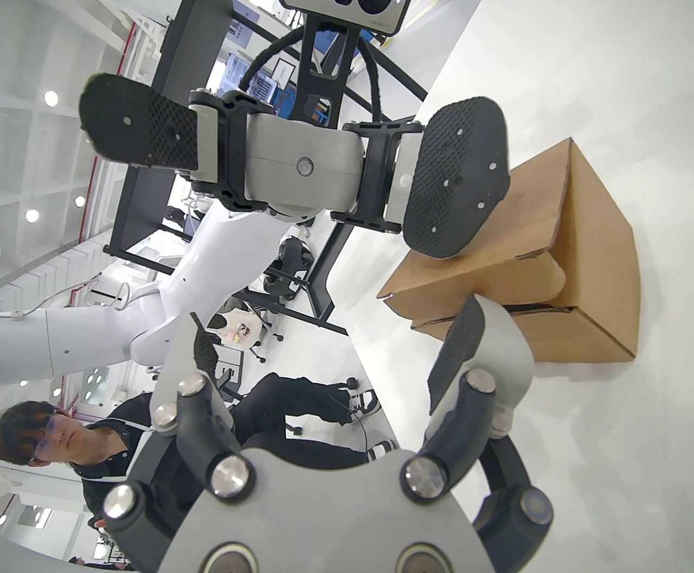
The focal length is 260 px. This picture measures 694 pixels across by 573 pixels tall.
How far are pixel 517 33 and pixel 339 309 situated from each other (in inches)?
16.64

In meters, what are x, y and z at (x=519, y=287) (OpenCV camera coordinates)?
(0.067, -0.001, 0.095)

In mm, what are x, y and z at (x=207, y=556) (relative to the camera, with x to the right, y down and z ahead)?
(-25, 51, 48)

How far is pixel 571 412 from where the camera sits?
14.0cm

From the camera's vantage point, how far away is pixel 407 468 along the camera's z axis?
2.27 inches

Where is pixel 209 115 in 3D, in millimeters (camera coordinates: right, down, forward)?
(-47, -64, 95)

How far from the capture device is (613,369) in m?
0.130

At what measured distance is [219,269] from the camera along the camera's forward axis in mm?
312

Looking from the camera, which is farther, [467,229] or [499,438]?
[467,229]

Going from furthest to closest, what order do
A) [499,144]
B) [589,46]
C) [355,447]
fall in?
[355,447] → [589,46] → [499,144]

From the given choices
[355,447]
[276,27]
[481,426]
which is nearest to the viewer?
[481,426]

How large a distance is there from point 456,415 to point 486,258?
0.059 metres

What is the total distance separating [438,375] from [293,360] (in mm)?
1904

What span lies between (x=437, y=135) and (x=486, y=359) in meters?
0.088

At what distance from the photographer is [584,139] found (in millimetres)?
180

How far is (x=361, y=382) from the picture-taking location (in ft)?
3.718

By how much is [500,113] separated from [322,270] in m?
0.979

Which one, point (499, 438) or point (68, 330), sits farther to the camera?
point (68, 330)

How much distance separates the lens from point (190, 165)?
9.4 cm

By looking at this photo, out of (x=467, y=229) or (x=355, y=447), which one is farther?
(x=355, y=447)

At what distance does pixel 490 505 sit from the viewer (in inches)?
2.67

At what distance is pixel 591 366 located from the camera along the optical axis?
0.139 m

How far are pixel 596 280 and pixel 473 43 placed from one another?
1.443 feet
